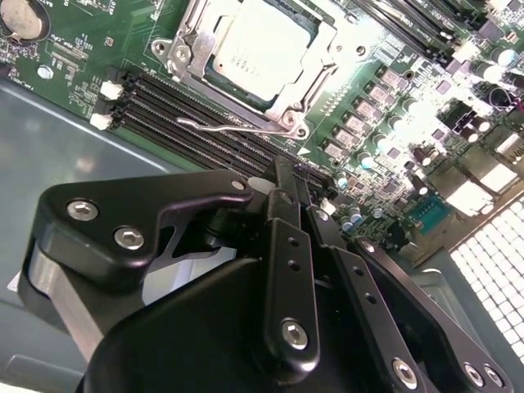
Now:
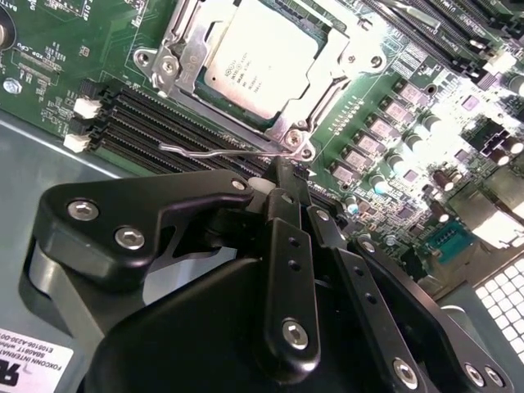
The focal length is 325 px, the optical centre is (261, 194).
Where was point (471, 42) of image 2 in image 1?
[441, 33]
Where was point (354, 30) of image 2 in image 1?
[341, 23]
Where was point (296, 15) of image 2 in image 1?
[292, 10]
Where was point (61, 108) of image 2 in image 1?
[87, 92]
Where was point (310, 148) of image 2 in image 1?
[304, 128]
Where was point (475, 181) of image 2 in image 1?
[451, 158]
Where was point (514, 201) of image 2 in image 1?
[482, 173]
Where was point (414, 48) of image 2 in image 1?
[393, 39]
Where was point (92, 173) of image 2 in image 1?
[112, 150]
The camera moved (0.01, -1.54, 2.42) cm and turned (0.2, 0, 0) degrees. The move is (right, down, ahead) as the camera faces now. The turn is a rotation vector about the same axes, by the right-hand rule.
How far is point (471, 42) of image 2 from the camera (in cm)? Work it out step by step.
In image 1: (441, 33)
Lens distortion: small
Corrected for the turn = (441, 33) rotated by (-0.2, 0, 0) degrees = (441, 34)
Parallax in x = 441 - 471 = -30 px
Pixels from centre = 441 - 261 = 180 px
Depth = (focal length * move right - pixels from centre * move ahead) / parallax = (325 * 0.01 - 180 * 2.42) / (-30) = (3.25 - 435.6) / (-30) = -432.35 / (-30) = 14.4 cm
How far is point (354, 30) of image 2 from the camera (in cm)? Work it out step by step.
In image 1: (341, 23)
Lens distortion: small
Corrected for the turn = (341, 23) rotated by (-0.2, 0, 0) degrees = (341, 24)
Parallax in x = 341 - 354 = -13 px
Pixels from centre = 341 - 261 = 80 px
Depth = (focal length * move right - pixels from centre * move ahead) / parallax = (325 * 0.01 - 80 * 2.42) / (-13) = (3.25 - 193.6) / (-13) = -190.35 / (-13) = 14.6 cm
